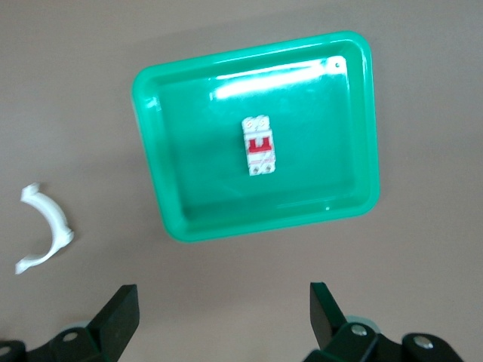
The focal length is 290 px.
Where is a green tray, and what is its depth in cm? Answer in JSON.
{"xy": [311, 83], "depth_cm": 42.4}
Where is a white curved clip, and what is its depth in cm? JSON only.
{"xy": [63, 235], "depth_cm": 46.6}
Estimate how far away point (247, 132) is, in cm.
39.4
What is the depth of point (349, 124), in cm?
43.8
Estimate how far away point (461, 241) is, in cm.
48.6
